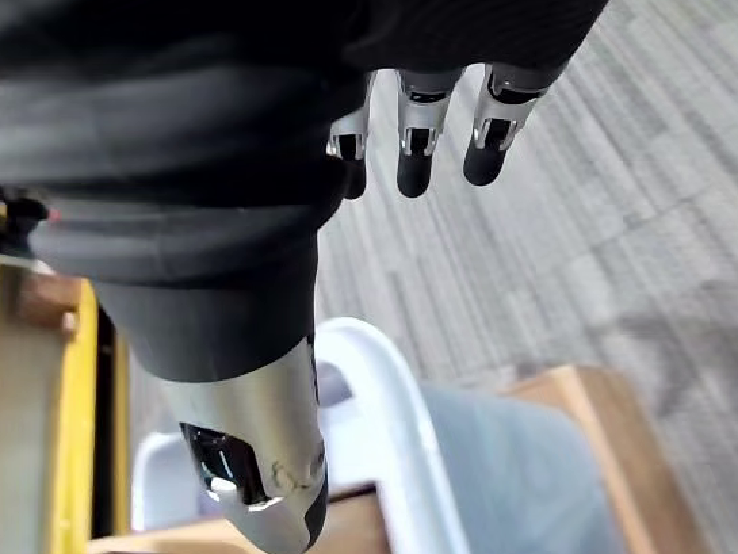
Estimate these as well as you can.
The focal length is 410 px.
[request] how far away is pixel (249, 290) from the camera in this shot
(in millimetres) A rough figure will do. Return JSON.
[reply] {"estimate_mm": 60}
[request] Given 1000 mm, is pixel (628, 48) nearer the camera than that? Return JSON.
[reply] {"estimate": true}
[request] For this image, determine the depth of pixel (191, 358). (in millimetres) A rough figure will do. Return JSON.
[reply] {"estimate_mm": 63}
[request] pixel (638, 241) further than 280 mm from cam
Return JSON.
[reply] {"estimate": true}
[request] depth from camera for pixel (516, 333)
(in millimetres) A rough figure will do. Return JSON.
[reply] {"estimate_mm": 706}
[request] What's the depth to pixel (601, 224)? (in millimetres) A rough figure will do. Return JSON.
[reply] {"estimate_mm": 640}
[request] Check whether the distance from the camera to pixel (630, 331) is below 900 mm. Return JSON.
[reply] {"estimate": true}
